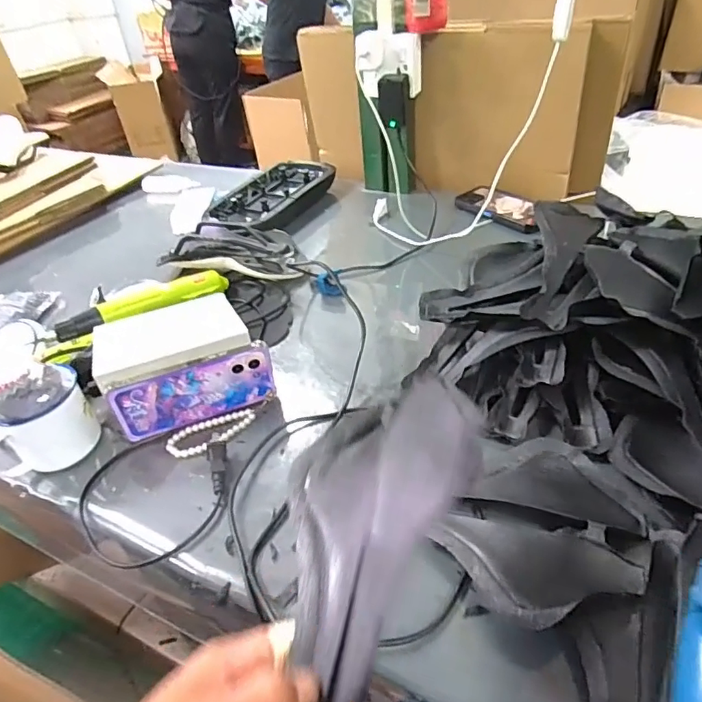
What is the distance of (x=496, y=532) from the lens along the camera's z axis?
1.372 ft

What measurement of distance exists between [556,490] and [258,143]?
196.4 cm

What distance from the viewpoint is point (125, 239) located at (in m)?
1.109

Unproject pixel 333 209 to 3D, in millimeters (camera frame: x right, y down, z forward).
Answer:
(-33, -273, 1006)

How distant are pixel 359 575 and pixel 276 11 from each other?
2.512m

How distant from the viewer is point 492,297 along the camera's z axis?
581 mm

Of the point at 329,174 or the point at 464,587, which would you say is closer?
the point at 464,587

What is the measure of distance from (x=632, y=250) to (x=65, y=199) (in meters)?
1.001

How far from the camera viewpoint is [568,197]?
0.941 metres

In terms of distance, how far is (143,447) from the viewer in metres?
0.562

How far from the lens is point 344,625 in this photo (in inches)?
9.92

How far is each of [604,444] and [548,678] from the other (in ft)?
0.682

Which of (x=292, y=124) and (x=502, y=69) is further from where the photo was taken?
(x=292, y=124)

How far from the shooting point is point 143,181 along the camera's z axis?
1115mm

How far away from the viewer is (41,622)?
4.301 ft

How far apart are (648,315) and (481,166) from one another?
602 millimetres

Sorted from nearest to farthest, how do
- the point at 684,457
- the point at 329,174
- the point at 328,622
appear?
the point at 328,622 → the point at 684,457 → the point at 329,174

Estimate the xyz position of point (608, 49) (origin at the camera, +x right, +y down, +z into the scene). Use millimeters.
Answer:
(404, -472, 814)

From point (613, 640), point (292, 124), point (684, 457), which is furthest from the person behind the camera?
point (292, 124)

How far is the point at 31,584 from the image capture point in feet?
4.010

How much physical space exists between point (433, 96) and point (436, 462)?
814 mm

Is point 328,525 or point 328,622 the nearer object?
point 328,622

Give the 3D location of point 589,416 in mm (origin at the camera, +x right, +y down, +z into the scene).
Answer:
(236, 64, 514)
